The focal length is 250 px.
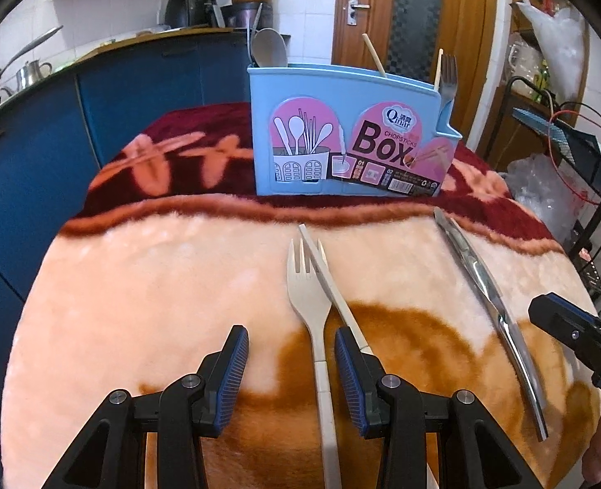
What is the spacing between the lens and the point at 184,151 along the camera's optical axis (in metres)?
0.268

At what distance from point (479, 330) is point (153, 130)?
0.471m

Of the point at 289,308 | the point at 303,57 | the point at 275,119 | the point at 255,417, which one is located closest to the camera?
the point at 255,417

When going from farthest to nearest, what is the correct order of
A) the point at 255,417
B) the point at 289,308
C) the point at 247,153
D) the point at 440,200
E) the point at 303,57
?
the point at 303,57, the point at 247,153, the point at 440,200, the point at 289,308, the point at 255,417

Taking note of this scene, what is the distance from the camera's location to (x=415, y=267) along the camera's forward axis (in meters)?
0.159

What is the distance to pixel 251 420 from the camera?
0.092 meters

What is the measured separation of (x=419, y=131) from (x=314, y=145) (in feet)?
0.290

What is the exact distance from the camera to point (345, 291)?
14.4 centimetres

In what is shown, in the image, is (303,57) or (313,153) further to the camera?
(303,57)

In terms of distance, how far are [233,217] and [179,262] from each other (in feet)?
0.174

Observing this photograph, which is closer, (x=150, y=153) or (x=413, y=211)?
(x=413, y=211)

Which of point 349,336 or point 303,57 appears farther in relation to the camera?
point 303,57

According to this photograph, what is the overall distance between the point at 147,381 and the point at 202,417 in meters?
0.064

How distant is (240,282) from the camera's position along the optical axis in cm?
14.4

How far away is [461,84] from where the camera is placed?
3.229ft

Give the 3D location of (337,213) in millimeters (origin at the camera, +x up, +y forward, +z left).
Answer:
(24, 192, -28)

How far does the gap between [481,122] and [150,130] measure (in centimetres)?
153.7

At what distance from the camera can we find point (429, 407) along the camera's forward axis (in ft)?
0.210

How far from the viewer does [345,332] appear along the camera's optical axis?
10.7cm

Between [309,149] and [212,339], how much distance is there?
0.147 meters

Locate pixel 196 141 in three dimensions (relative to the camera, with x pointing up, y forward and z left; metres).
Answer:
(0.134, 0.288, 0.130)

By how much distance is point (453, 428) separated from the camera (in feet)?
0.171

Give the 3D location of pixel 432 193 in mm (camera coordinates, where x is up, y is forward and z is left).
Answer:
(54, 233, -135)
